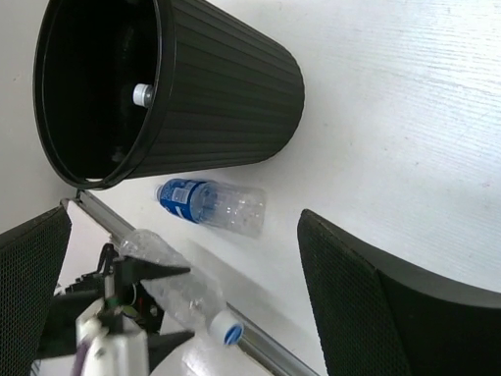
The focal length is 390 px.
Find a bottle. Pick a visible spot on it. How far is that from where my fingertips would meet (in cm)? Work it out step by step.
Where the fingertips would meet: at (183, 212), depth ~ 14.9 cm
Bottle: at (191, 296), depth ~ 43.3 cm
Ahead = object depth - fingertip depth = 43.3 - 14.9 = 28.4 cm
Right of the fingertips ~ -0.2 cm
Down from the fingertips ~ 12.7 cm
Distance = sqrt(ahead**2 + right**2 + down**2) = sqrt(28.4**2 + (-0.2)**2 + 12.7**2) = 31.1 cm
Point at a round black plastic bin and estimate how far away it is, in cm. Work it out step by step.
Pixel: (122, 26)
Opposite edges: (41, 25), (249, 163)
Apparent size = sqrt((249 - 41)**2 + (163 - 25)**2) = 250 px
True size ~ 29.9 cm
Distance from the camera = focal length * true size / apparent size = 390 * 29.9 / 250 = 46.6 cm
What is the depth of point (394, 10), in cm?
42.8
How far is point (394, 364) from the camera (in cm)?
7.8
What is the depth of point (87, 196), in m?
0.903
